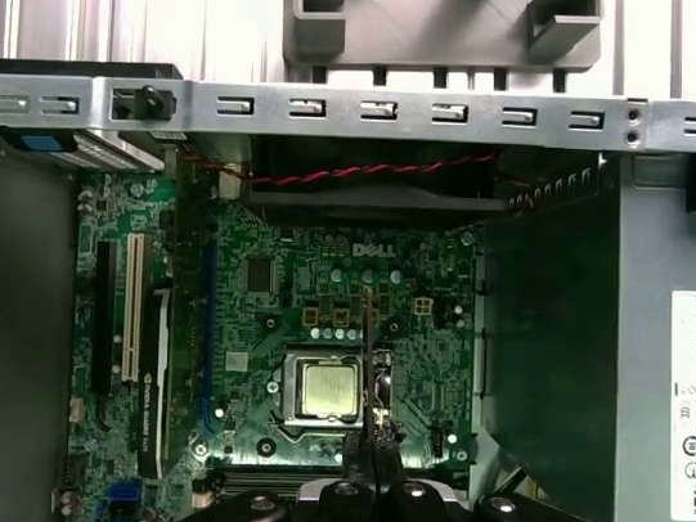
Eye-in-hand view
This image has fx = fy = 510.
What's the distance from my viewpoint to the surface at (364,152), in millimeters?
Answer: Depth: 169 mm.
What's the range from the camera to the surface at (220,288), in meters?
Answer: I'd say 0.310 m.
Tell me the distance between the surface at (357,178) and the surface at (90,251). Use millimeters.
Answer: My estimate is 211 mm.
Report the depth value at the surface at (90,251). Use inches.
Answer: Its depth is about 12.0 in.
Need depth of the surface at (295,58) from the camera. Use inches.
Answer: 12.8 in or so.
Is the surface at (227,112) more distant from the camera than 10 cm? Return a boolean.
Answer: True
